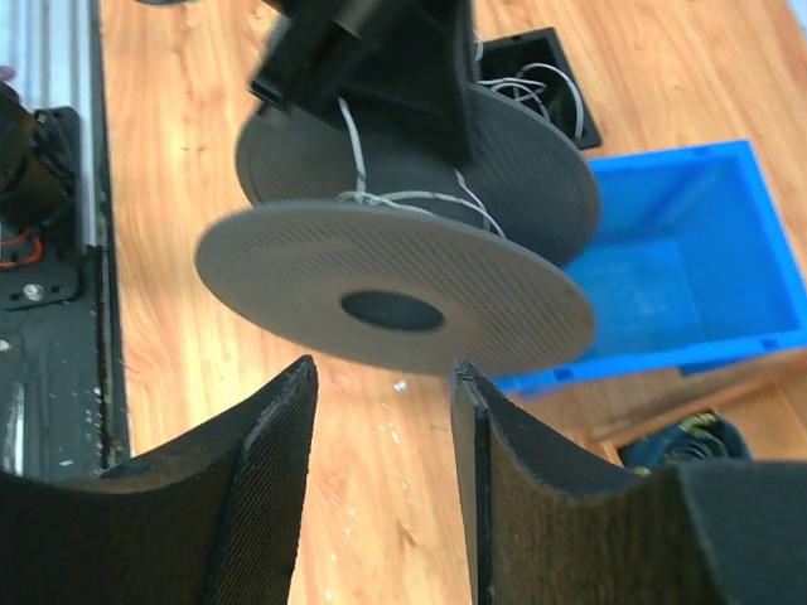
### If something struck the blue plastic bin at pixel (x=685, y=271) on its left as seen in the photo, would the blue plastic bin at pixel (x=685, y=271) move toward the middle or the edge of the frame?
the edge

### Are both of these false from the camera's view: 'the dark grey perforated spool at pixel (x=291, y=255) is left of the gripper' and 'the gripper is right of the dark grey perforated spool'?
no

